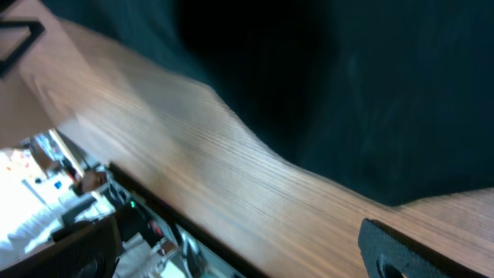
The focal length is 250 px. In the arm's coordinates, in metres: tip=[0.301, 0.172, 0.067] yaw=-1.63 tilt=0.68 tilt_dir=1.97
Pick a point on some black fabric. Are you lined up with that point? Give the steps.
Black fabric: pixel (346, 92)
Where the gripper would land if it went straight down: (326, 127)
Gap right in the picture ≈ 0.006 m
Gap up in the picture ≈ 0.024 m
Picture right, in the arm's axes = (cos(yaw), sin(yaw)) = (cos(-1.63), sin(-1.63)) = (-0.059, -0.998)
Picture up, in the arm's axes = (-sin(yaw), cos(yaw)) = (0.998, -0.059)
Move = gap right · picture right + gap up · picture up = 0.006 · (-0.059, -0.998) + 0.024 · (0.998, -0.059) = (0.024, -0.007) m
Target = tip + move = (0.301, 0.172) + (0.024, -0.007) = (0.325, 0.165) m
Length of the move = √(0.024² + (-0.007)²) = 0.025 m
Lined up (within 0.02 m)? 0.025 ≥ 0.02, so no
